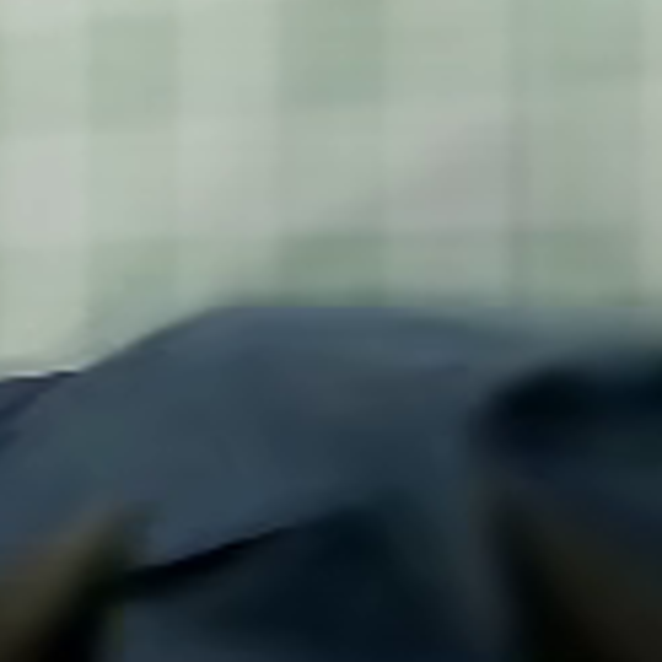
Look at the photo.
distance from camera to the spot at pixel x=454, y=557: 0.346 meters
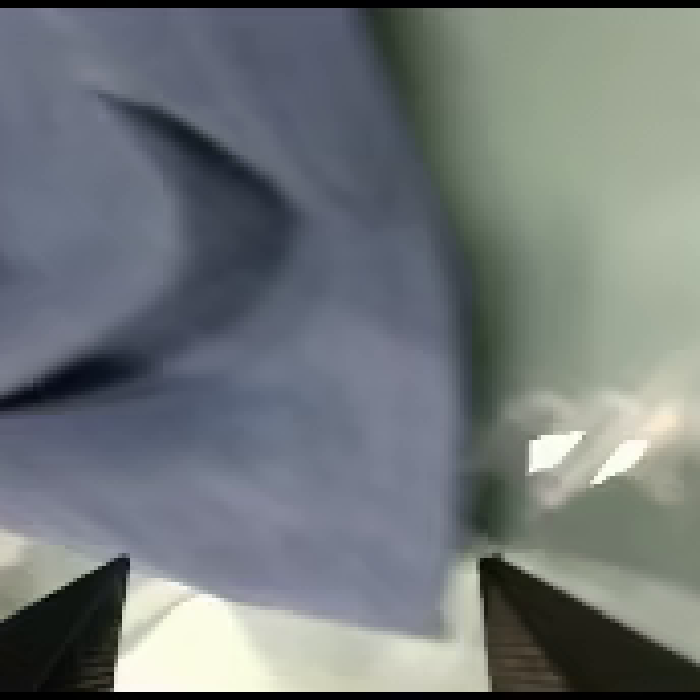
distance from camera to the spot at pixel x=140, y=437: 0.227 meters
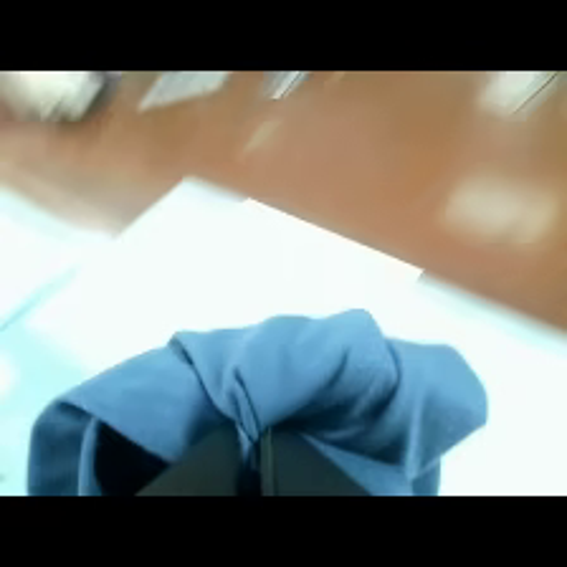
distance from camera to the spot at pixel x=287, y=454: 0.158 meters
